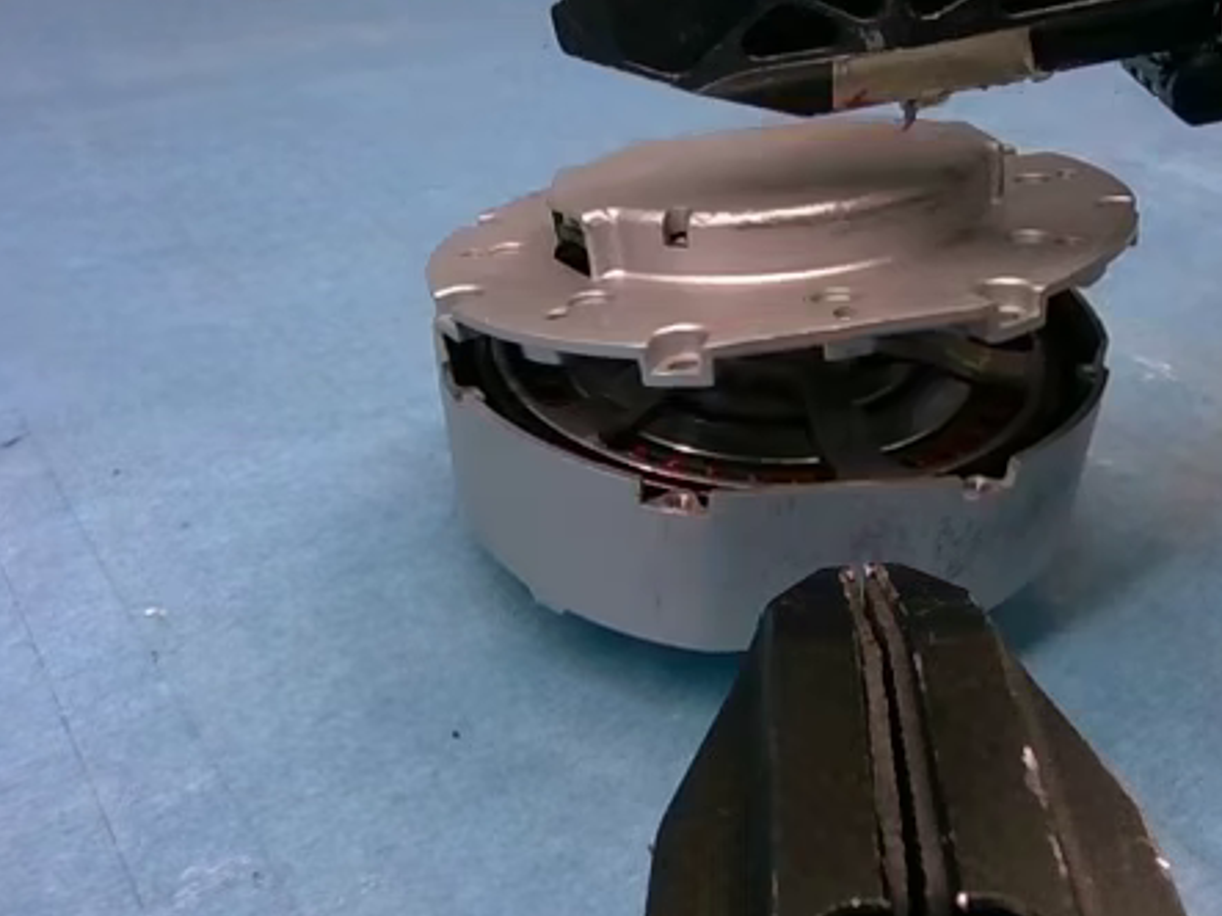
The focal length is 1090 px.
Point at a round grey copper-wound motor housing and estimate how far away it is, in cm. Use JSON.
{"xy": [856, 379], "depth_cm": 13.0}
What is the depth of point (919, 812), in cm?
6.6
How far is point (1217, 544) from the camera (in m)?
0.171
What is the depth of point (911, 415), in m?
0.130
